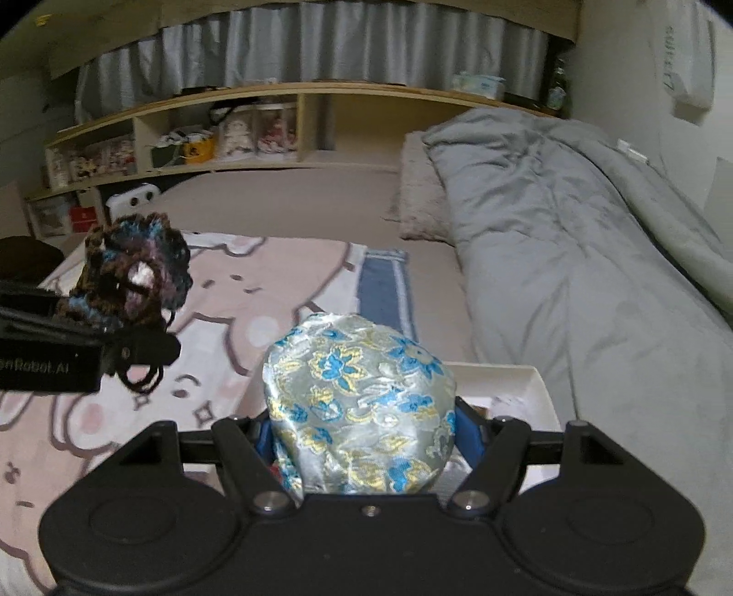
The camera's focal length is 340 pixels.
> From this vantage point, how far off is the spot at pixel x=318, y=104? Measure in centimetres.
111.7cm.
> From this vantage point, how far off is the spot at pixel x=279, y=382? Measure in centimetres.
11.6cm.
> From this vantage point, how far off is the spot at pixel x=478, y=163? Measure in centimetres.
65.1cm.
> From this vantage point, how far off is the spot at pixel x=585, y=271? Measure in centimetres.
40.3cm.
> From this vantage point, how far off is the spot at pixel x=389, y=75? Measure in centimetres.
109.5cm.
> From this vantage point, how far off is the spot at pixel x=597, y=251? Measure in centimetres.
42.3cm.
